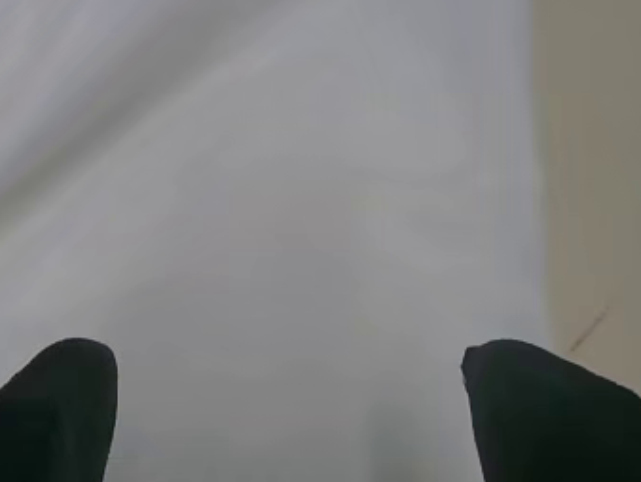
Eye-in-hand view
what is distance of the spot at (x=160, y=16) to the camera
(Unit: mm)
232 mm
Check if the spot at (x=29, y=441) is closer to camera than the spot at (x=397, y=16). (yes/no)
yes
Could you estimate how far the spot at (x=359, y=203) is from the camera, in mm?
185 mm
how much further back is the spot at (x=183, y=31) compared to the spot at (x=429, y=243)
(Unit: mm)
48 mm
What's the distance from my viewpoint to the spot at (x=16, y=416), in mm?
71 mm
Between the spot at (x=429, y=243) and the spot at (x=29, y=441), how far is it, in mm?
126 mm
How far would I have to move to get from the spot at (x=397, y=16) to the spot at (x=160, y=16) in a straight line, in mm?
71 mm
